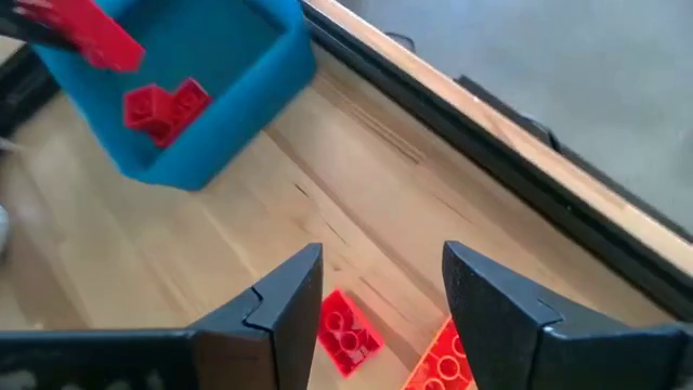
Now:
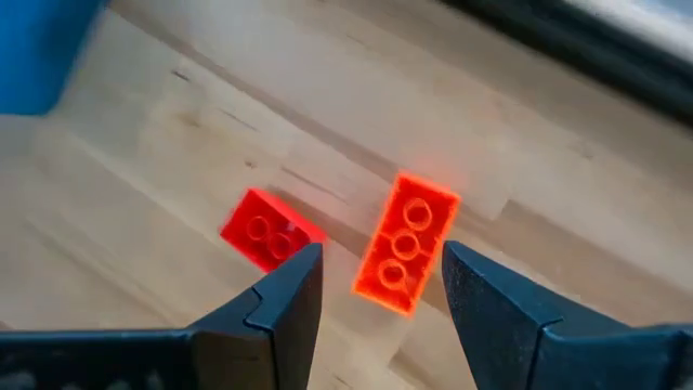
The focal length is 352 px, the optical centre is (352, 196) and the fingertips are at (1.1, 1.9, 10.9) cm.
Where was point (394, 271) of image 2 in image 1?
[435, 386]
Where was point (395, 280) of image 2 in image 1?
out of view
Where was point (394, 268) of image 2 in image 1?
[435, 383]
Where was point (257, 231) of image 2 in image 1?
[333, 324]
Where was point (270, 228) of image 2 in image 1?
[343, 324]
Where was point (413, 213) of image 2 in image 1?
[458, 343]
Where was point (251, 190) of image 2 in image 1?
[336, 289]
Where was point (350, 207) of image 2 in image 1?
[408, 324]
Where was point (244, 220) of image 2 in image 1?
[325, 312]
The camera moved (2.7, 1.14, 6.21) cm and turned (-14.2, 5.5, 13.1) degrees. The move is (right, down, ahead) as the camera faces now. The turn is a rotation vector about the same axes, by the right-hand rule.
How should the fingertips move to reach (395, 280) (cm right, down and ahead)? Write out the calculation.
Same point in image 1: out of view, so can't triangulate
Depth ≈ 17.3 cm
Right of the camera = (x − centre x) × depth ÷ focal length = (395 − 352) × 17.3 ÷ 352 = 2.1 cm
Down from the camera = (y − centre y) × depth ÷ focal length = (280 − 196) × 17.3 ÷ 352 = 4.1 cm
From the fingertips = (right, down, depth) − fingertips = (2.1, 4.1, 17.3) − (1.1, 1.9, 10.9) = (1.0, 2.2, 6.4) cm
Would the fingertips close on that exact spot? no
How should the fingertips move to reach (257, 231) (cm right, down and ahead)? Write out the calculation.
Same point in image 1: (333, 324)
Lens distortion: small
Without the rotation = (333, 324) rotated by (14.2, -5.5, -13.1) degrees = (320, 237)
Shift in x = 320 − 257 = 63 px
Pixels from centre = 320 − 352 = -32 px
Depth = (focal length × move right − pixels from centre × move ahead) ÷ shift = (352 × 2.7 − (-32) × 6.21) ÷ 63 = (950.4 − (-198.72)) ÷ 63 = 1149.12 ÷ 63 = 18.2 cm
Right of the camera = (x − centre x) × depth ÷ focal length = (257 − 352) × 18.2 ÷ 352 = -4.9 cm
Down from the camera = (y − centre y) × depth ÷ focal length = (231 − 196) × 18.2 ÷ 352 = 1.8 cm
From the fingertips = (right, down, depth) − fingertips = (-4.9, 1.8, 18.2) − (1.1, 1.9, 10.9) = (-6.0, -0.1, 7.3) cm
Would the fingertips close on that exact spot? no
